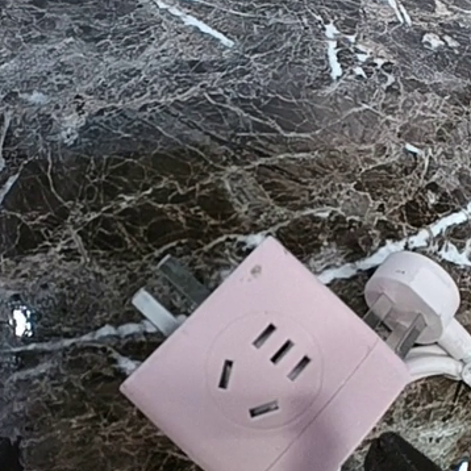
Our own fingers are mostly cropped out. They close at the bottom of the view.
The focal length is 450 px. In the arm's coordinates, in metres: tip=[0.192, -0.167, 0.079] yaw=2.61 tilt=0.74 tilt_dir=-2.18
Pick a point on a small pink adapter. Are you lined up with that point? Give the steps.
Small pink adapter: at (272, 382)
Spot straight below the gripper: (197, 456)
Offset right in the picture ≈ 0.019 m
Offset up in the picture ≈ 0.018 m
Picture right, in the arm's axes = (cos(yaw), sin(yaw)) = (cos(2.61), sin(2.61)) = (-0.862, 0.507)
Picture up, in the arm's axes = (-sin(yaw), cos(yaw)) = (-0.507, -0.862)
Move = offset right * picture right + offset up * picture up = 0.019 * (-0.862, 0.507) + 0.018 * (-0.507, -0.862) = (-0.026, -0.006) m
Goal = tip + move = (0.192, -0.167) + (-0.026, -0.006) = (0.166, -0.173) m
Length of the move = sqrt((-0.026)^2 + (-0.006)^2) = 0.027 m
Lined up (within 0.02 m)? 0.027 >= 0.02, so no
